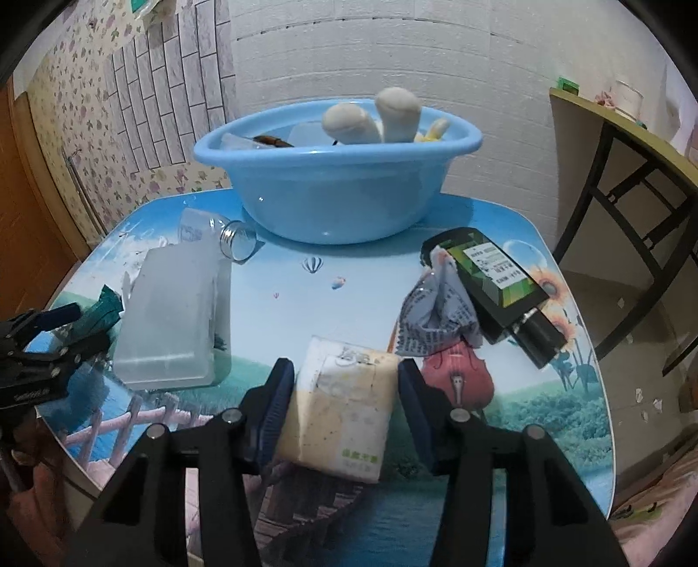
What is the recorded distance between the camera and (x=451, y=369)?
0.461ft

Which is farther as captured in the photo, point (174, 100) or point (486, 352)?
point (174, 100)

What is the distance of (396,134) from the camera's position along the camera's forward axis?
0.403 feet

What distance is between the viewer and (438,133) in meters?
0.145

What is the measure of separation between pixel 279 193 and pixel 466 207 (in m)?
0.204

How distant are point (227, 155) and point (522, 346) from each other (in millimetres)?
219

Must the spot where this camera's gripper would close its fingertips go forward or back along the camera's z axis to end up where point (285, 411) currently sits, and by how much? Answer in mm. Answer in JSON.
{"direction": "back", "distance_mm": 31}

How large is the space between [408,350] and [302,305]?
0.075 m

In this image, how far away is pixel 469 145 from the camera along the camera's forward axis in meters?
0.139

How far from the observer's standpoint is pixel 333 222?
0.182 meters

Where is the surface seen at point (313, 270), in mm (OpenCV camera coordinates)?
(-24, -18, 200)

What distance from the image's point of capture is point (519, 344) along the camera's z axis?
147 mm

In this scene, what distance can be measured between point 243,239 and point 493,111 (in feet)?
2.381

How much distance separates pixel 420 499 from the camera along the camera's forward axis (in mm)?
93

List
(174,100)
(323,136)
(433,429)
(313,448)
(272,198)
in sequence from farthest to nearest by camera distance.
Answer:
(174,100) → (323,136) → (272,198) → (313,448) → (433,429)

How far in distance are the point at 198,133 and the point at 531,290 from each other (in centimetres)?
98.1

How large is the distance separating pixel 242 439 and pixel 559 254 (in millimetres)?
977

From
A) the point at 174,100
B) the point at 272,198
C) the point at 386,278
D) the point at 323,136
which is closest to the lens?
the point at 272,198

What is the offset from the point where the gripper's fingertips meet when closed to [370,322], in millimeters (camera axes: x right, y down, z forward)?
(14, -19, 36)

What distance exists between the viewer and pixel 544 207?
67.8 centimetres

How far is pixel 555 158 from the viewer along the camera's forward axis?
544mm

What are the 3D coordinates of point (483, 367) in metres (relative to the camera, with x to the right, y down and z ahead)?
(0.081, 0.043, 0.139)

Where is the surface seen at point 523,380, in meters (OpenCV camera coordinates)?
(0.107, 0.052, 0.130)

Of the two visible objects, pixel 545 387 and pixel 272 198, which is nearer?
pixel 545 387

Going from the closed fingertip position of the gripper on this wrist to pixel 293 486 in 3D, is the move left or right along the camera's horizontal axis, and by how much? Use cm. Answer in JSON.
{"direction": "left", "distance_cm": 2.6}

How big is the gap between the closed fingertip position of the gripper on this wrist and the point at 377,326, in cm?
4.2

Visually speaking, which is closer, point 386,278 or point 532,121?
point 386,278
